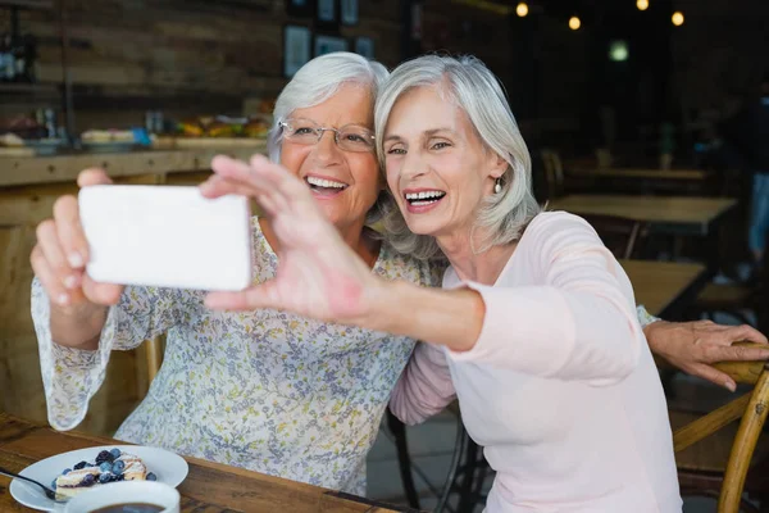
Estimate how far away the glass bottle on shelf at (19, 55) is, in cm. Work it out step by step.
Endpoints: (18, 35), (18, 80)
Actual span ≈ 22.8 cm
Span in pixels = 80 − 35 = 45 px
Focal length ≈ 860 px
Distance = focal length × actual span / span in pixels = 860 × 22.8 / 45 = 435.7 cm
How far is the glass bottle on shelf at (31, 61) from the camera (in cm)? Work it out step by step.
Endpoints: (30, 34), (30, 82)
Actual span ≈ 25.1 cm
Span in pixels = 82 − 34 = 48 px
Distance = focal length × actual span / span in pixels = 860 × 25.1 / 48 = 449.7 cm
